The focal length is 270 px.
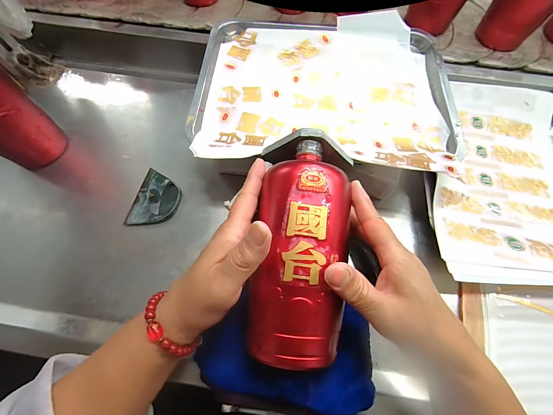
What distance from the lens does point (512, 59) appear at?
0.46 m

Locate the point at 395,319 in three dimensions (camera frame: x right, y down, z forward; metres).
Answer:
(0.082, 0.077, 0.185)

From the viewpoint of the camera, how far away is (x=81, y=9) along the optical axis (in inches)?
18.95

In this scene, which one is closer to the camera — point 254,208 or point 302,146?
point 254,208

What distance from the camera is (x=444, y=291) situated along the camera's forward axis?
0.34 m

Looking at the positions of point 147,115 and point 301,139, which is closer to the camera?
point 301,139

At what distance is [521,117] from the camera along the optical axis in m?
0.42

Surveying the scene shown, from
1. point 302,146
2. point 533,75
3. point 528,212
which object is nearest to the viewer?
point 302,146

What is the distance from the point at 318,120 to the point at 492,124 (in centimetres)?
28.5

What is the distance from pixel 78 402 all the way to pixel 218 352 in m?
0.11

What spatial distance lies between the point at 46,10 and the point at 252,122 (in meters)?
0.45

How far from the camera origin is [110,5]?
496mm

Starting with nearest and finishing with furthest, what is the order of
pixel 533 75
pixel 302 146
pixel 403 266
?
pixel 403 266
pixel 302 146
pixel 533 75

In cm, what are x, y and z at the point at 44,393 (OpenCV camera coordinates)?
(-17.3, 13.8, 20.0)

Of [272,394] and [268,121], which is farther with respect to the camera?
[268,121]

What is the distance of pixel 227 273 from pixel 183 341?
0.255 feet

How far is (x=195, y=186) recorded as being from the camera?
37.5cm

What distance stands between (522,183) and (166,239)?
503 millimetres

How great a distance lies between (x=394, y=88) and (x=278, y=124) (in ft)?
0.60

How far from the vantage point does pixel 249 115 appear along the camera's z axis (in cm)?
36.6

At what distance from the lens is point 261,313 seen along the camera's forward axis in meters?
0.21

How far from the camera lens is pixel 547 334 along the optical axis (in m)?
0.29

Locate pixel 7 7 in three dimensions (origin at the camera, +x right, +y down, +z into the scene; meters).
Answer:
(-0.298, -0.221, 0.298)
